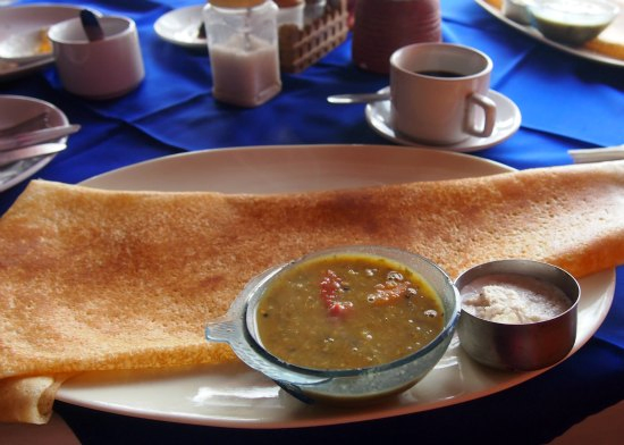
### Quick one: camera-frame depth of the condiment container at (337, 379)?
about 508 mm

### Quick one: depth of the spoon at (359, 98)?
about 847 mm

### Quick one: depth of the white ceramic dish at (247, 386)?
about 551 mm

